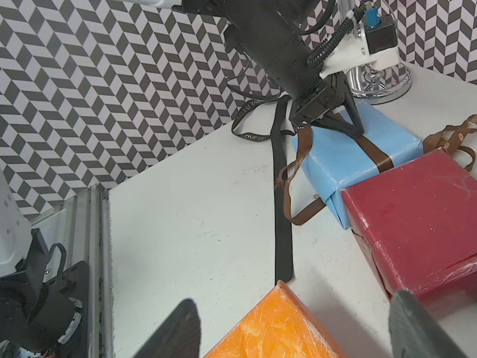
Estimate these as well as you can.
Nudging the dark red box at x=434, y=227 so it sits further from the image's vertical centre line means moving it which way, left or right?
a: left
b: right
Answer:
b: right
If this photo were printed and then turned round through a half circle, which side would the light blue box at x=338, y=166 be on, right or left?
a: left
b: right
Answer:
a: left
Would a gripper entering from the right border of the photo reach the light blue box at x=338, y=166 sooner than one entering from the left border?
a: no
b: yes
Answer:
b: yes
